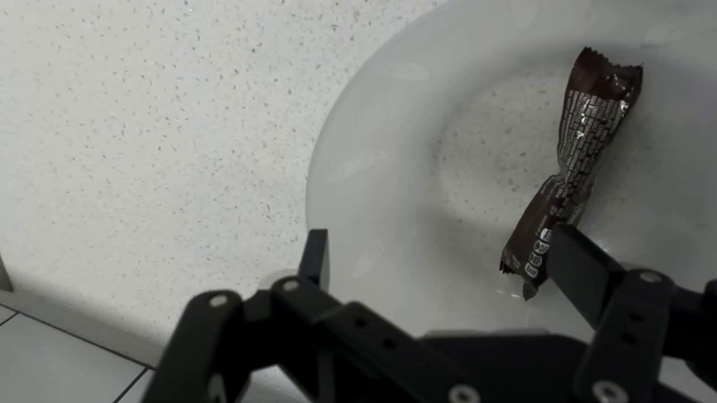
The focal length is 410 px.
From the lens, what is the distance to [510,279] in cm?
27.0

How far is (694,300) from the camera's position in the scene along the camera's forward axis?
11.0 centimetres

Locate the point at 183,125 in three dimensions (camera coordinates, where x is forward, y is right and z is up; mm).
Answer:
(303, -132, 53)

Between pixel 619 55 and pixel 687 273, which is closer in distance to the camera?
pixel 619 55

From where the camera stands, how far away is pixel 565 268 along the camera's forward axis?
0.147 metres

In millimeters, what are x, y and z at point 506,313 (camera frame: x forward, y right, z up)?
(280, 99, -80)

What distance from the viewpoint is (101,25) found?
28.6 centimetres

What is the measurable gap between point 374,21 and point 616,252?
0.635 feet

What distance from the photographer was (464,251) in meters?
0.270

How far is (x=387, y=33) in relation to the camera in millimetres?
228

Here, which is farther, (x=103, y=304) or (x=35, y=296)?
(x=35, y=296)

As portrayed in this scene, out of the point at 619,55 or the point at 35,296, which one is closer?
the point at 619,55

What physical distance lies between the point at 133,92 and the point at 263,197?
12.3cm

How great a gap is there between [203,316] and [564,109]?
7.18 inches

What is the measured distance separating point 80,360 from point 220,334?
51.4 centimetres

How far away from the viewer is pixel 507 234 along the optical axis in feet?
0.847

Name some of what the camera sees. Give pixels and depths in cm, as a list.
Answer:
- bowl [364,145]: 19.5 cm

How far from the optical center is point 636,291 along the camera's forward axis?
0.104 meters
